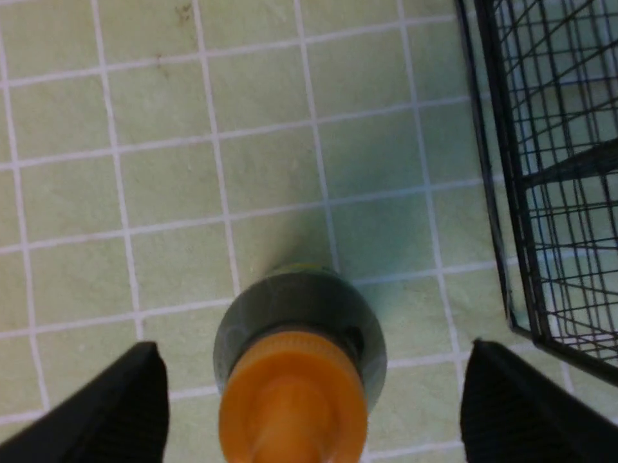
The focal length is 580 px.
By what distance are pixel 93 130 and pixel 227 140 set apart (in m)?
0.063

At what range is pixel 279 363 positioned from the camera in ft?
0.374

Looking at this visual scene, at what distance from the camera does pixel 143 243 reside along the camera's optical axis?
0.270m

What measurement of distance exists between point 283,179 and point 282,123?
0.026 metres

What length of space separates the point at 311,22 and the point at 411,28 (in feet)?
0.153

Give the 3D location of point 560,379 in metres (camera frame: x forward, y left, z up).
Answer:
(0.262, -0.113, -0.067)

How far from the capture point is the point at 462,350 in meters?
0.264

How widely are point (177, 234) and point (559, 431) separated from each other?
21.3cm

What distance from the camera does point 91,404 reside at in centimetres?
8.8

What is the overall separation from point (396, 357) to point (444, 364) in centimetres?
2.2

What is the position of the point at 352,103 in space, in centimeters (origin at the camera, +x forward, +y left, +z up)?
(27.2, -2.0, 6.0)

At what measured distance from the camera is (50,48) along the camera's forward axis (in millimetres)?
277

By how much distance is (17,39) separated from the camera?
27.7cm

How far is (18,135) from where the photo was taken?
0.274 m

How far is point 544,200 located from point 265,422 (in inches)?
7.86

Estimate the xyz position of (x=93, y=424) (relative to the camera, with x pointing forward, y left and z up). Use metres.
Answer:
(0.083, 0.031, -0.028)

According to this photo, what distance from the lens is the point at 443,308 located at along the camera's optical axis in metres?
0.265

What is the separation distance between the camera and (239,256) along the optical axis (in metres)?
0.269
